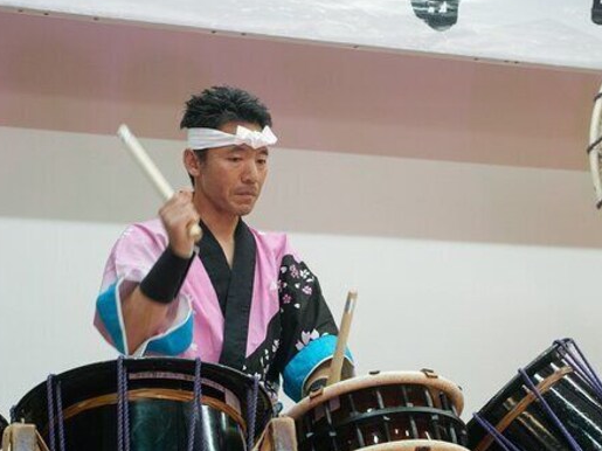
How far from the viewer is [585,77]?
3.34 meters

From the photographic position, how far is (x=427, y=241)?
10.3 ft

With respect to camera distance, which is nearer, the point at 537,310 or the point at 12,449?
the point at 12,449

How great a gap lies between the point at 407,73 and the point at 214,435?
1.76 metres

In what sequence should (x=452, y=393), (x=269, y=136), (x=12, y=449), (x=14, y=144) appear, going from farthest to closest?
1. (x=14, y=144)
2. (x=269, y=136)
3. (x=452, y=393)
4. (x=12, y=449)

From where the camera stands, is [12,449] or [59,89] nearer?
[12,449]

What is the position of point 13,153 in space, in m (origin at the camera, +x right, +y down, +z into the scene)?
(-0.71, -0.18, 2.91)

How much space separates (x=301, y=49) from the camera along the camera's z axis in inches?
123

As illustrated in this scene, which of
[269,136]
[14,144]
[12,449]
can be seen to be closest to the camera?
[12,449]

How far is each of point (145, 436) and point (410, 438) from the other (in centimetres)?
45

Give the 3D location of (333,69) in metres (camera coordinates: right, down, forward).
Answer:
(0.09, -0.42, 3.15)

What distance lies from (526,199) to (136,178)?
1.09m

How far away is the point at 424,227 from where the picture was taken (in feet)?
10.3

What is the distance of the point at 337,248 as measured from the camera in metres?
3.06

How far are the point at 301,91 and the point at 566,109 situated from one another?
791mm

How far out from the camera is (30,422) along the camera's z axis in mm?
1695

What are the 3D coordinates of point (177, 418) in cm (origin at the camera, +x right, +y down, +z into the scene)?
(-17, 27, 162)

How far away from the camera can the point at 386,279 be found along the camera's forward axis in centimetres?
308

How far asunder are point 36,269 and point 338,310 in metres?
0.76

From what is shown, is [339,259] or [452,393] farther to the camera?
[339,259]

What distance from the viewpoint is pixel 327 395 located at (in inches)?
73.1

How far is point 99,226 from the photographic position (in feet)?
9.59

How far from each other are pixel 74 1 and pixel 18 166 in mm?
481
